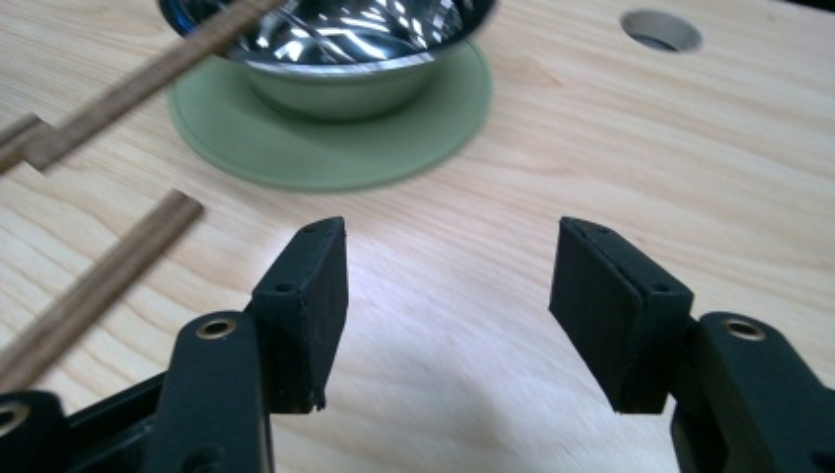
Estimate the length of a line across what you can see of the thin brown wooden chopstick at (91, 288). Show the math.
True size ≈ 1.4 cm
Edge pixels: (81, 278), (109, 306)
Size in pixels = √((109 − 81)² + (306 − 278)²) = 40 px
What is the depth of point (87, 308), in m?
0.139
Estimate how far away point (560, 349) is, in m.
0.144
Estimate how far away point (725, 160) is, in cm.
20.3
